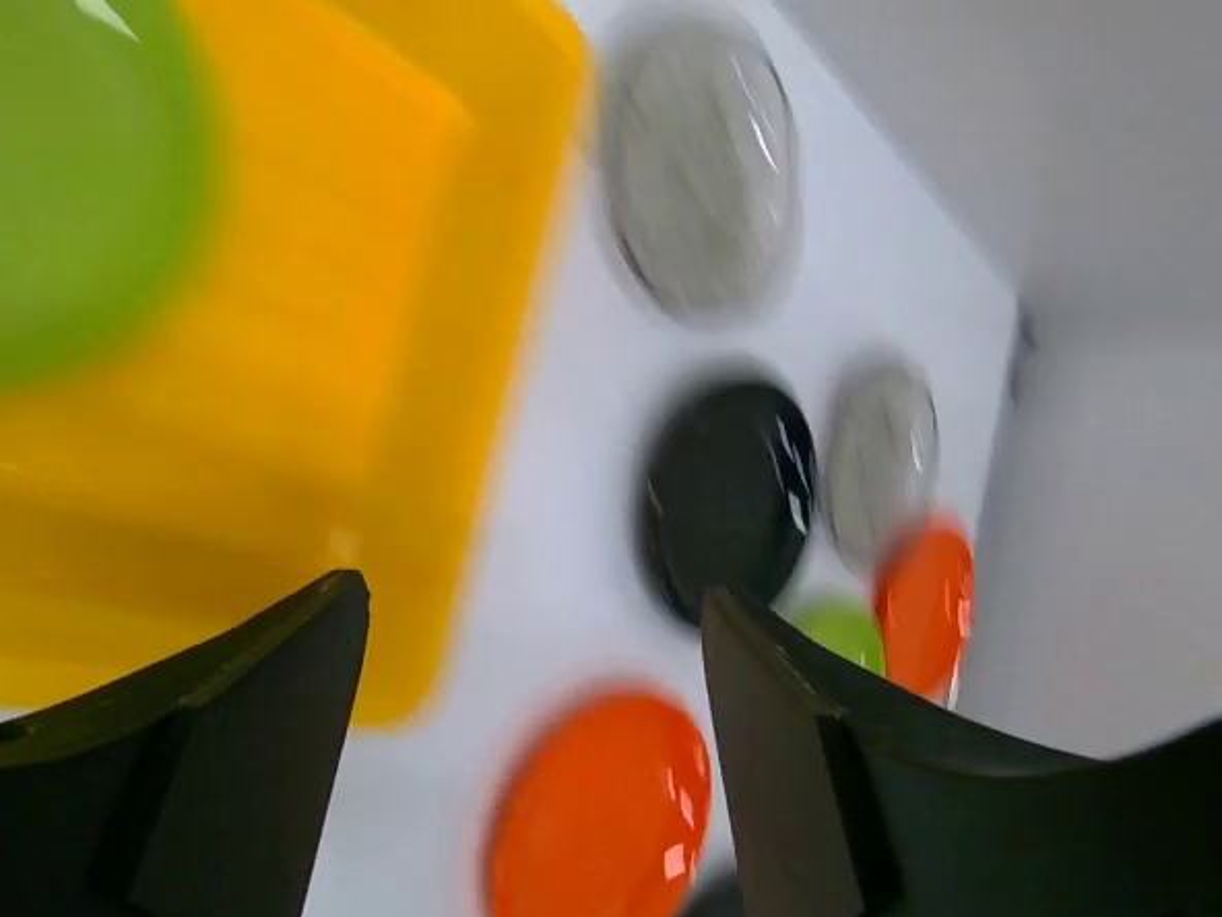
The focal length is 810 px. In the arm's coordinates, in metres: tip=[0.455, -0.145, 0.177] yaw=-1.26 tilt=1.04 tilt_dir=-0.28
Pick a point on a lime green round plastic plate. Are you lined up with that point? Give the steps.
Lime green round plastic plate: at (54, 114)
Going straight down, the gripper lands at: (211, 520)
Error right in the picture ≈ -0.043 m
Error up in the picture ≈ 0.116 m
Picture right, in the arm's axes = (cos(yaw), sin(yaw)) = (cos(-1.26), sin(-1.26)) = (0.306, -0.952)
Picture up, in the arm's axes = (-sin(yaw), cos(yaw)) = (0.952, 0.306)
Move = error right × picture right + error up × picture up = -0.043 × (0.306, -0.952) + 0.116 × (0.952, 0.306) = (0.097, 0.076) m
Goal = tip + move = (0.455, -0.145) + (0.097, 0.076) = (0.552, -0.069) m
Length of the move = √(0.097² + 0.076²) = 0.123 m
Lined up (within 0.02 m)? 0.123 ≥ 0.02, so no
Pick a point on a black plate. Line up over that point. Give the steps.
Black plate: at (733, 476)
Going straight down, the gripper lands at: (211, 520)
Error right in the picture ≈ 0.282 m
Error up in the picture ≈ 0.007 m
Picture right, in the arm's axes = (cos(yaw), sin(yaw)) = (cos(-1.26), sin(-1.26)) = (0.306, -0.952)
Picture up, in the arm's axes = (-sin(yaw), cos(yaw)) = (0.952, 0.306)
Move = error right × picture right + error up × picture up = 0.282 × (0.306, -0.952) + 0.007 × (0.952, 0.306) = (0.093, -0.266) m
Goal = tip + move = (0.455, -0.145) + (0.093, -0.266) = (0.548, -0.411) m
Length of the move = √(0.093² + (-0.266)²) = 0.282 m
Lined up before the move (within 0.02 m)? 0.282 ≥ 0.02, so no
